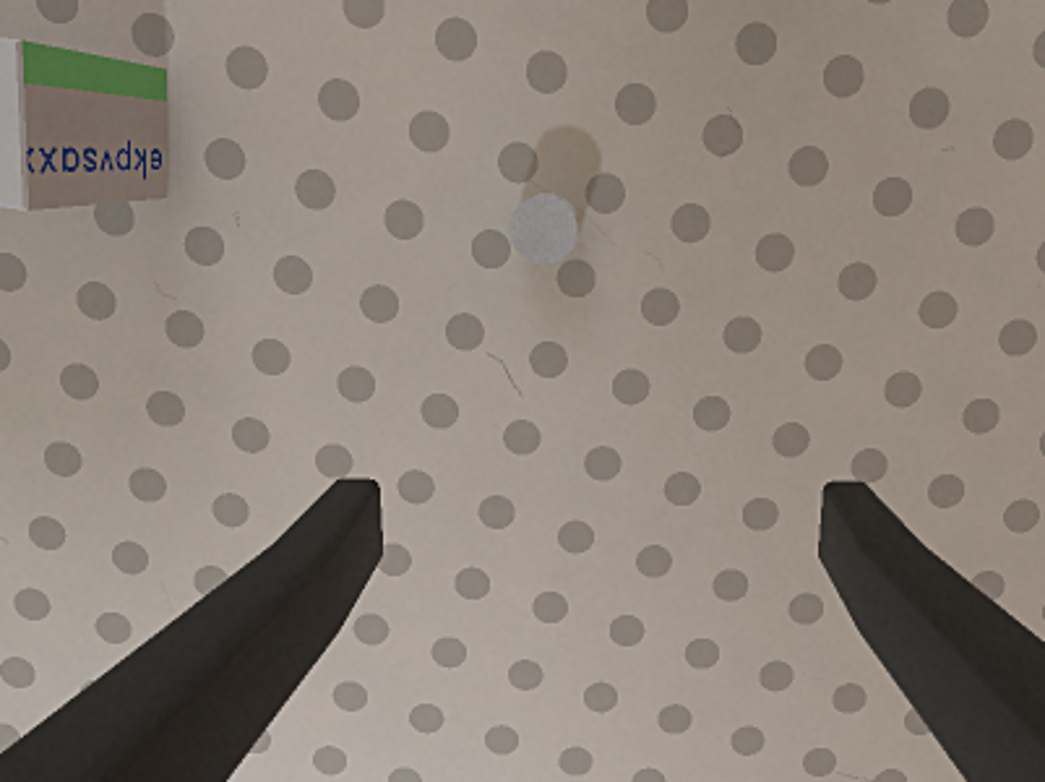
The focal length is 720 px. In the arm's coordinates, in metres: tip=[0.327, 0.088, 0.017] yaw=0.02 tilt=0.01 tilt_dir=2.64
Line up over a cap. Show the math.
Cap: pixel (543, 228)
Spot straight below the gripper: (607, 370)
Gap right in the picture ≈ -0.020 m
Gap up in the picture ≈ 0.048 m
Picture right, in the arm's axes = (cos(yaw), sin(yaw)) = (cos(0.02), sin(0.02)) = (1.000, 0.020)
Picture up, in the arm's axes = (-sin(yaw), cos(yaw)) = (-0.020, 1.000)
Move = gap right × picture right + gap up × picture up = -0.020 × (1.000, 0.020) + 0.048 × (-0.020, 1.000) = (-0.021, 0.048) m
Goal = tip + move = (0.327, 0.088) + (-0.021, 0.048) = (0.306, 0.136) m
Distance to move = √((-0.021)² + 0.048²) = 0.052 m
Lined up to begin with (within 0.02 m)? 0.052 ≥ 0.02, so no
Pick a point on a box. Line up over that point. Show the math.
Box: pixel (56, 126)
Spot straight below the gripper: (607, 370)
Gap right in the picture ≈ -0.139 m
Gap up in the picture ≈ 0.075 m
Picture right, in the arm's axes = (cos(yaw), sin(yaw)) = (cos(0.02), sin(0.02)) = (1.000, 0.020)
Picture up, in the arm's axes = (-sin(yaw), cos(yaw)) = (-0.020, 1.000)
Move = gap right × picture right + gap up × picture up = -0.139 × (1.000, 0.020) + 0.075 × (-0.020, 1.000) = (-0.141, 0.072) m
Goal = tip + move = (0.327, 0.088) + (-0.141, 0.072) = (0.186, 0.160) m
Distance to move = √((-0.141)² + 0.072²) = 0.158 m
Lined up to begin with (within 0.02 m)? 0.158 ≥ 0.02, so no
